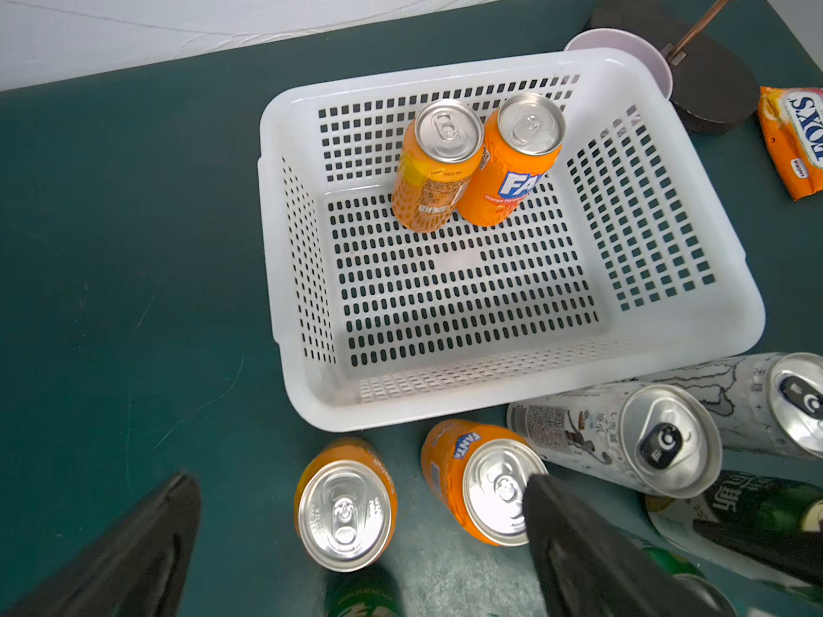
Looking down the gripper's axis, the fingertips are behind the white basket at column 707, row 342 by 137 millimetres.
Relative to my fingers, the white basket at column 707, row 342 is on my right.
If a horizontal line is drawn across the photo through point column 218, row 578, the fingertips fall above it.
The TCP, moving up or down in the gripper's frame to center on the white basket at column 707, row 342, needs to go 45 millimetres down.
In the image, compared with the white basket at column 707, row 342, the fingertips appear lower.
